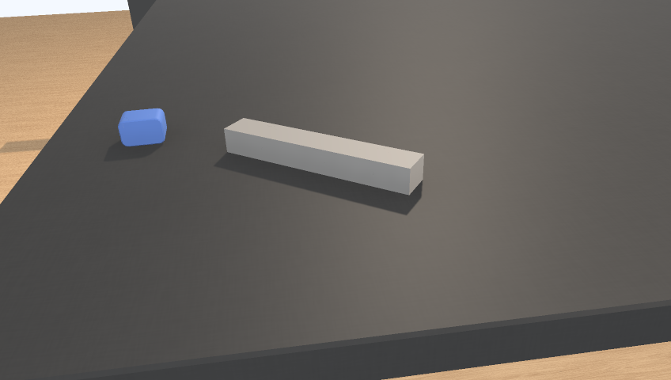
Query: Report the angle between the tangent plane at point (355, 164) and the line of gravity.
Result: 0 degrees
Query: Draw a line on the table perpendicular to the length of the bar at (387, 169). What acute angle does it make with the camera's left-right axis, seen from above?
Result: 60 degrees
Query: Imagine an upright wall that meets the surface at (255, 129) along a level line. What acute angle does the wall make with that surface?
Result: 90 degrees
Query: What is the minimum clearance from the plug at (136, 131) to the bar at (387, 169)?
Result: 6 cm
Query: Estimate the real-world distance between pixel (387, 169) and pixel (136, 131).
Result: 22 cm
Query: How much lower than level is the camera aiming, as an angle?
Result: 29 degrees
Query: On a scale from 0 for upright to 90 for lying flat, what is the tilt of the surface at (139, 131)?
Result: 0 degrees
